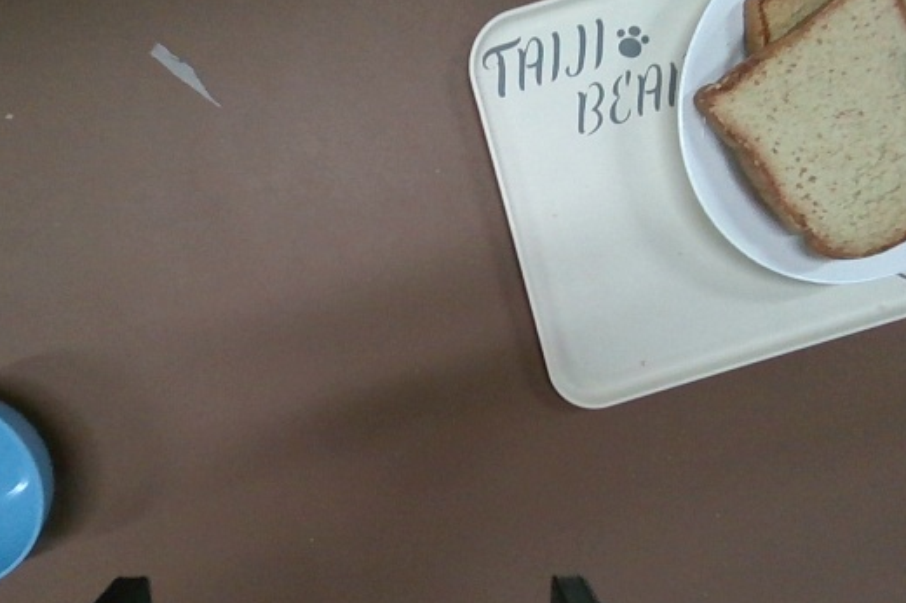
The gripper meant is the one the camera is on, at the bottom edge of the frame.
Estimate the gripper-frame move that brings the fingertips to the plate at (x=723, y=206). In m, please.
0.22 meters right, 0.12 meters up and 0.27 meters forward.
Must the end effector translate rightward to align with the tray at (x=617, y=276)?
Yep.
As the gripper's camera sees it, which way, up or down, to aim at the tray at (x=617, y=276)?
Up.
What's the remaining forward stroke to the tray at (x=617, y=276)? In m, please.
0.30 meters.
